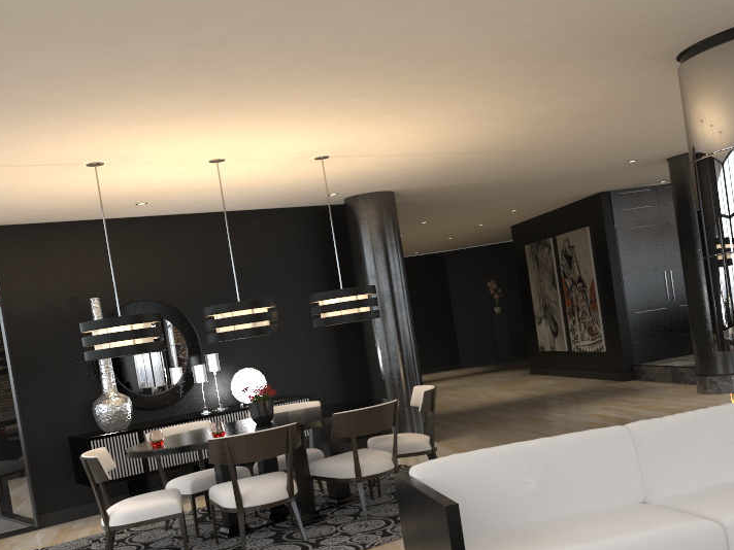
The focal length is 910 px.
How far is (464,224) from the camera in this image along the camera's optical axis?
1492 cm

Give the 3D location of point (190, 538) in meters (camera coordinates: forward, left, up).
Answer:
(6.57, 1.30, -1.94)

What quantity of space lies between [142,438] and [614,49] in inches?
203

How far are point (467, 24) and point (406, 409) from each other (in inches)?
225

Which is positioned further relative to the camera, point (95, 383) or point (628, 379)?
point (628, 379)

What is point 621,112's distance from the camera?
7.31 m

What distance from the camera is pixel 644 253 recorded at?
13.1 metres

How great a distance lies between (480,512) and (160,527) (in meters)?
4.25

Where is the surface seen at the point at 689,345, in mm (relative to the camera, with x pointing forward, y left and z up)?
(13112, -4684, -1027)

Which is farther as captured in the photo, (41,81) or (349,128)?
(349,128)

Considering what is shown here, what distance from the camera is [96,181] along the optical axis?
6.94 metres

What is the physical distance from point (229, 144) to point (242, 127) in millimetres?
479

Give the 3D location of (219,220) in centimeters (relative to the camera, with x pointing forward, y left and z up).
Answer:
(940, 151, 54)

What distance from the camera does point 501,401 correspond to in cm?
1279

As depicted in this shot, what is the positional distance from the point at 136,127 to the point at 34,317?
347cm

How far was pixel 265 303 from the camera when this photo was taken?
658 cm

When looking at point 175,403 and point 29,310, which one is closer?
point 29,310

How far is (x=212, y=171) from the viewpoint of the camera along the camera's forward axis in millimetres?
7217

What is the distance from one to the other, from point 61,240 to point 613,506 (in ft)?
20.6

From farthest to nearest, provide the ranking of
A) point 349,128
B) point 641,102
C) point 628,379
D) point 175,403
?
point 628,379
point 175,403
point 641,102
point 349,128

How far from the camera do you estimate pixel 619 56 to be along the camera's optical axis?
5.51 m

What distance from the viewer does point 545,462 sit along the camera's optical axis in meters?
3.71

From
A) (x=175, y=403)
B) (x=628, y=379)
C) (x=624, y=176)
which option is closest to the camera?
(x=175, y=403)
